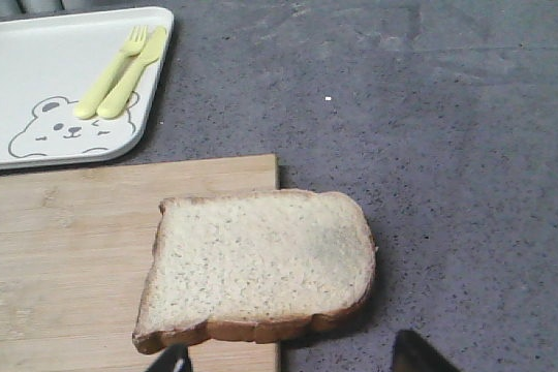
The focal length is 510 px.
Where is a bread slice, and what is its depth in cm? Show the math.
Position in the image: (270, 266)
Opposite edges: (148, 276), (375, 259)
Apparent span = √((375 − 148)² + (276 − 259)²) = 228 px
True span ≈ 13.5 cm
Depth = focal length × true span / apparent span = 510 × 13.5 / 228 = 30.2 cm
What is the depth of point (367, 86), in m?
0.472
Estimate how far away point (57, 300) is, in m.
0.322
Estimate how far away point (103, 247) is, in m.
0.348
